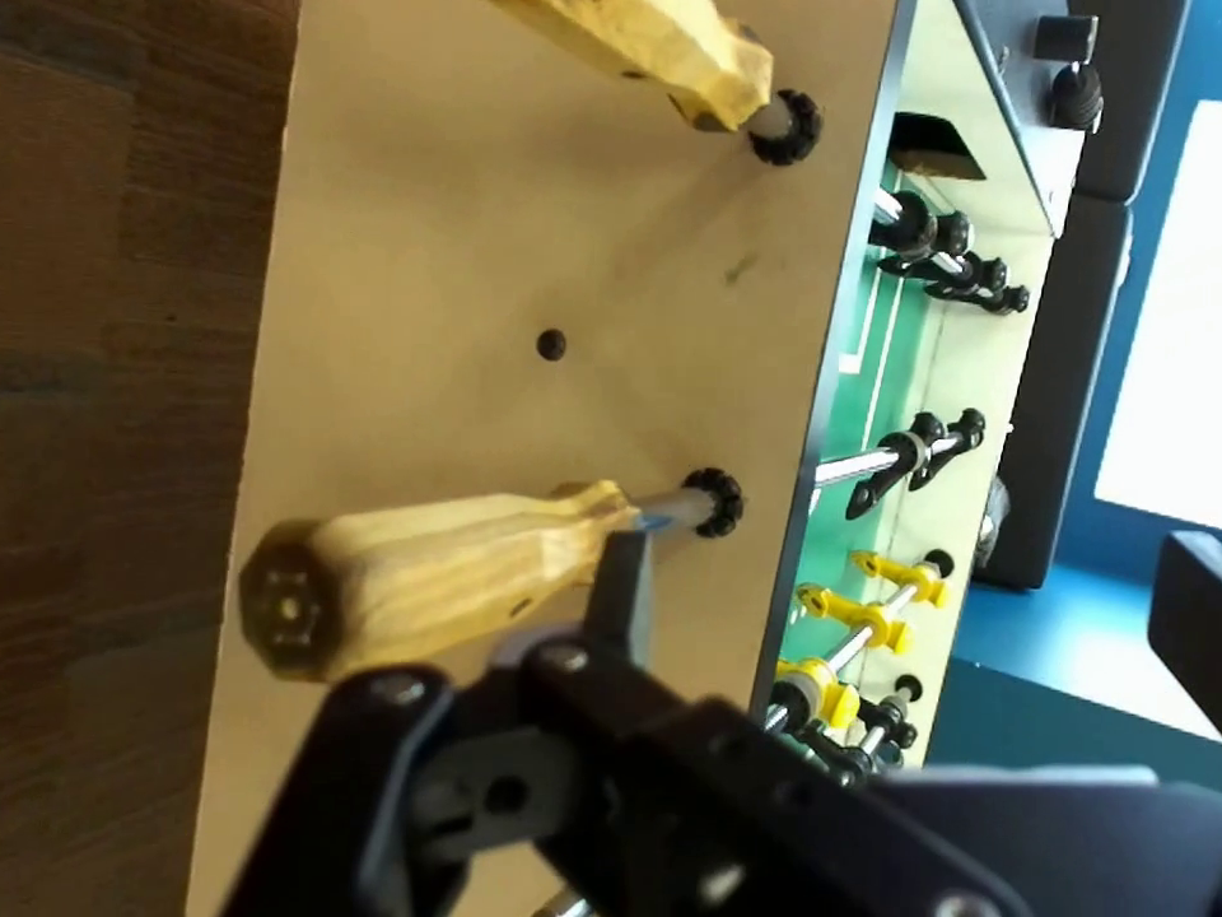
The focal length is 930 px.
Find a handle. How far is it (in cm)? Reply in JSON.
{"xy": [374, 587], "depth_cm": 18.5}
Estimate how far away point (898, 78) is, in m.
0.357
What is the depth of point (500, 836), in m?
0.116
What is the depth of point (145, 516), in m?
1.107
